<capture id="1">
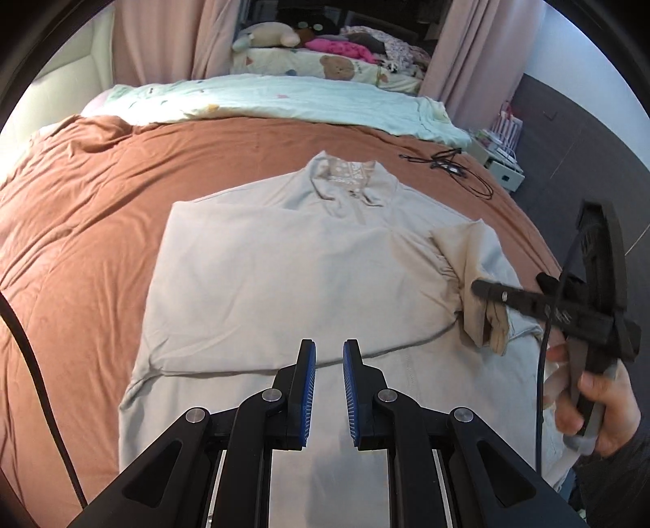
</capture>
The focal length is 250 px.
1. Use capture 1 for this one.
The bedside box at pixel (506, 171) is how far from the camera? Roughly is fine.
about 101 cm
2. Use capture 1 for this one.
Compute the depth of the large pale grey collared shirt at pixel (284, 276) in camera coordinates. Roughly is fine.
about 28 cm
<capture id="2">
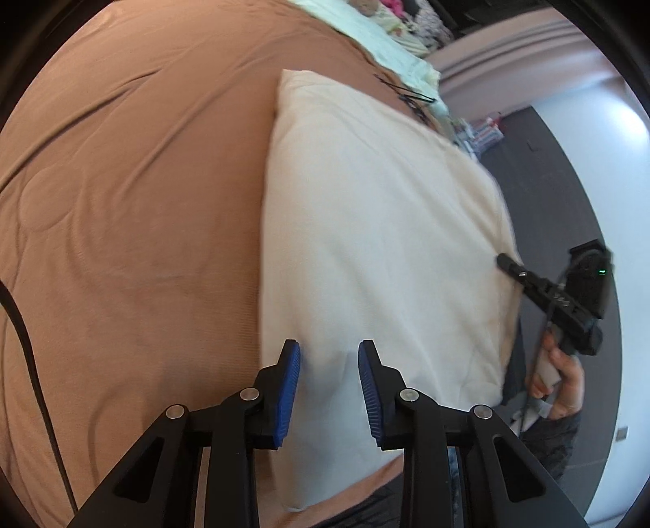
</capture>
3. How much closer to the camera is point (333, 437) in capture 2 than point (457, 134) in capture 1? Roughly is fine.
61 cm
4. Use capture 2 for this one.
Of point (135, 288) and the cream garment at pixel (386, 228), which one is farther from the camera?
the cream garment at pixel (386, 228)
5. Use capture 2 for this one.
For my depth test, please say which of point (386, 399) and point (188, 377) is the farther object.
point (188, 377)
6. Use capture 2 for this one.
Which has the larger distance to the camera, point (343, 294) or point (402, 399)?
point (343, 294)
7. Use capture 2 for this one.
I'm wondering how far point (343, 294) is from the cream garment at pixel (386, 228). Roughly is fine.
about 8 cm
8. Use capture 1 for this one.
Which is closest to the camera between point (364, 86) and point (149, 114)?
point (149, 114)
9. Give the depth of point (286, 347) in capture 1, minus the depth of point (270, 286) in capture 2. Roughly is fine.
9 cm
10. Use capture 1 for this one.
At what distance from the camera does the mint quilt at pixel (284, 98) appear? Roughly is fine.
about 59 cm
